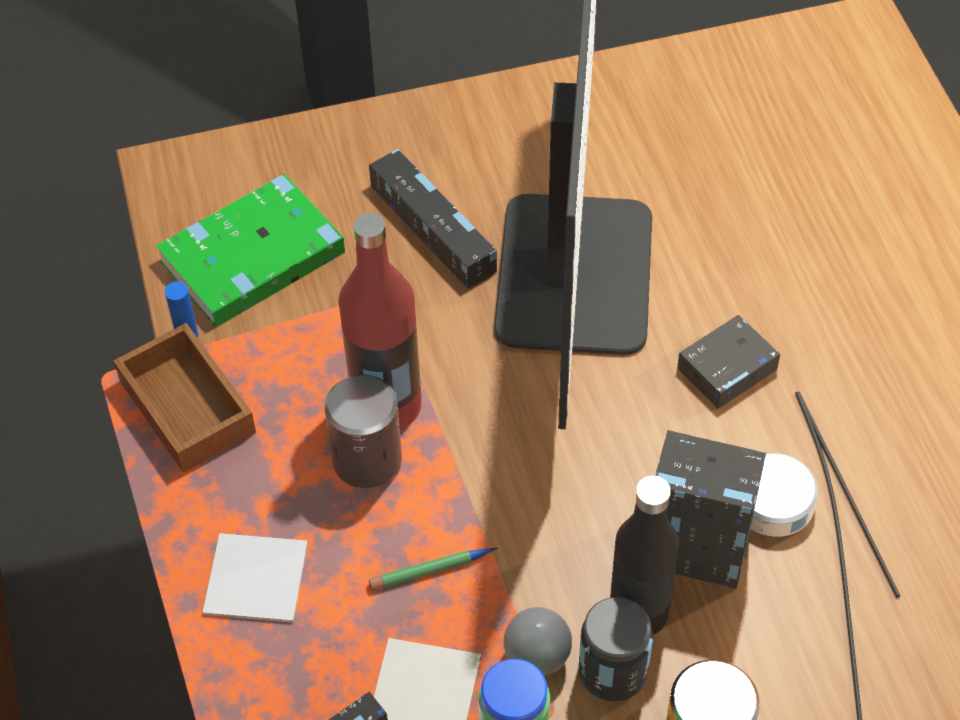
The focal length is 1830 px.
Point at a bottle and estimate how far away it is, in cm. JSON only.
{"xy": [647, 553], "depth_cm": 169.2}
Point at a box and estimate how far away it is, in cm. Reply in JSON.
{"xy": [728, 361], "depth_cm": 197.2}
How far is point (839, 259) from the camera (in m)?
2.091
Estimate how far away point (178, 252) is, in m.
2.073
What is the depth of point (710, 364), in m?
1.970
